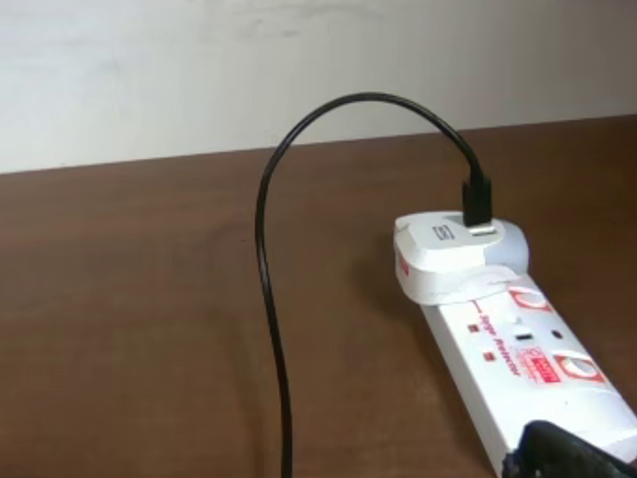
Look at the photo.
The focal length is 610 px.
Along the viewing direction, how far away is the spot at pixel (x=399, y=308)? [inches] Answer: approx. 15.7 inches
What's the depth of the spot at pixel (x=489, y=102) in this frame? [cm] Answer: approx. 64.3 centimetres
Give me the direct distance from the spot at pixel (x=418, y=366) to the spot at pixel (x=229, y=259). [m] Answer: approx. 0.163 metres
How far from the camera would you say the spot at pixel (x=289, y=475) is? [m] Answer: approx. 0.287 metres
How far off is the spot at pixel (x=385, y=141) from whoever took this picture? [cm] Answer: approx. 63.1 centimetres
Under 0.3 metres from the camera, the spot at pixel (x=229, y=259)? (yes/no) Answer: no
